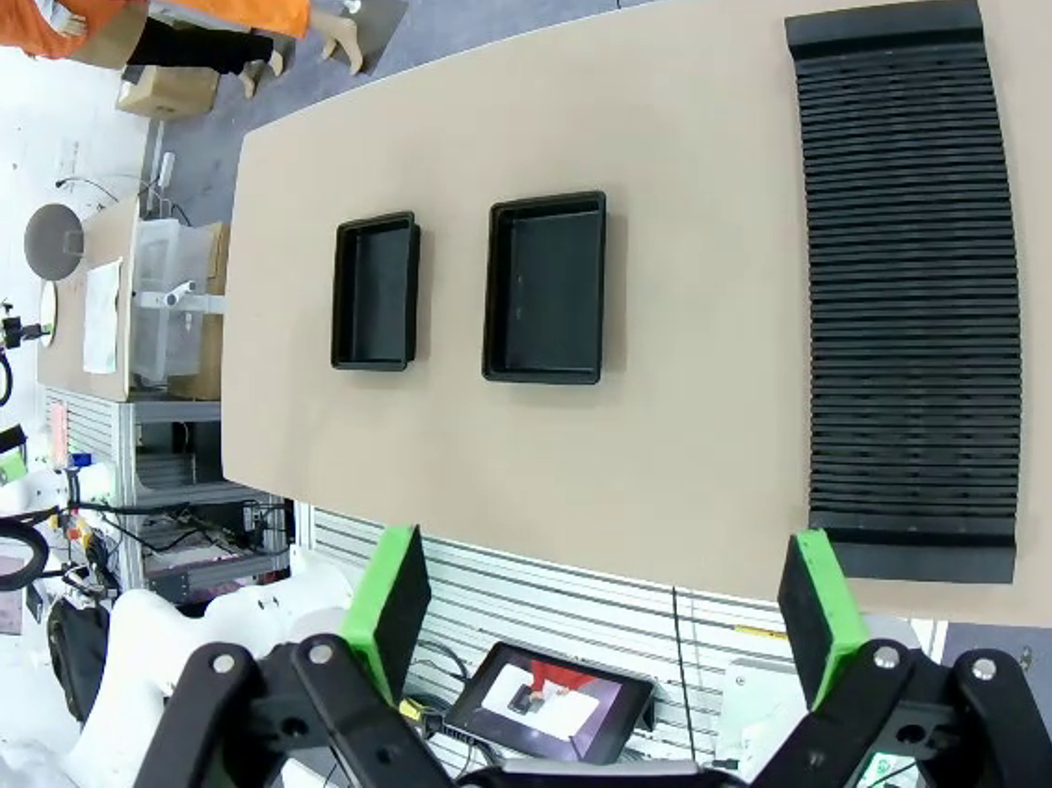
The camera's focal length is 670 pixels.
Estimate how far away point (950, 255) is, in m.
0.480
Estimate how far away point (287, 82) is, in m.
2.357
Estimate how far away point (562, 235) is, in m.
0.685
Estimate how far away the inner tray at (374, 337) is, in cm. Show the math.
Physical size ≈ 18.8 cm
Edges: (372, 368), (378, 217)
Size in the image = √((378 − 372)² + (368 − 217)²) = 151 px
Depth = focal length × physical size ÷ size in the image = 670 × 18.8 ÷ 151 = 83.4 cm
